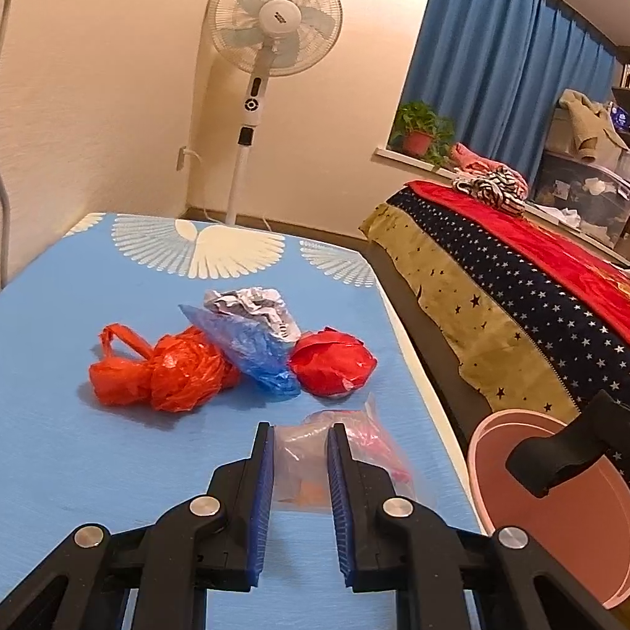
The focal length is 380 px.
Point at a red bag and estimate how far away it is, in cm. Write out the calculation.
Pixel: (334, 362)
Edge pixels: (295, 343), (364, 384)
Size in the image = √((364 − 295)² + (384 − 343)²) = 80 px
Physical size ≈ 7.4 cm
Depth = focal length × physical size / size in the image = 380 × 7.4 / 80 = 35.1 cm
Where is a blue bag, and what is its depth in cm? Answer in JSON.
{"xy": [251, 346], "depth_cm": 27.5}
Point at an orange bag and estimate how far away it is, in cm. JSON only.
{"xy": [160, 372], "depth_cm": 23.6}
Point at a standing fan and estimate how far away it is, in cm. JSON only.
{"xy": [272, 29], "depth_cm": 88.8}
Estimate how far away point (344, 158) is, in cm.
148.8
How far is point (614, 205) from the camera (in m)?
1.688
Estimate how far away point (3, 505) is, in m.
0.161
